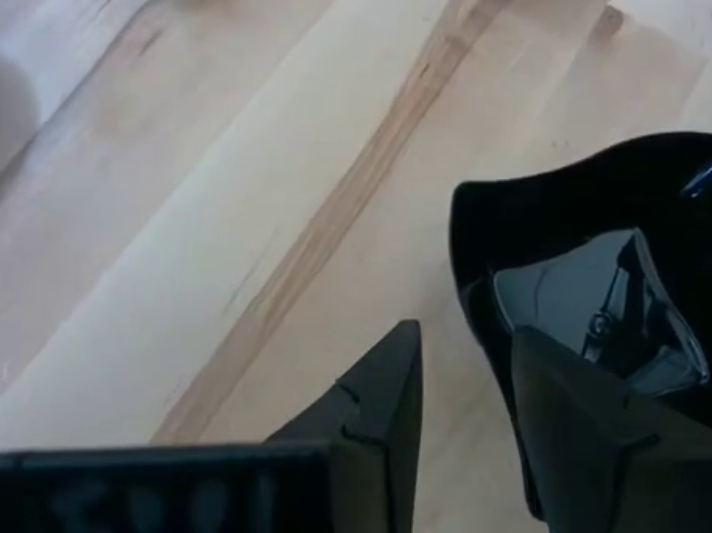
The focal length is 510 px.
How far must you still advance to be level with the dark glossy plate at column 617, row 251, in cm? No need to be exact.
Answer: 5 centimetres.
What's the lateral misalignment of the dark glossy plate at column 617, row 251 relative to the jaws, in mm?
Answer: 49 millimetres to the right, approximately.
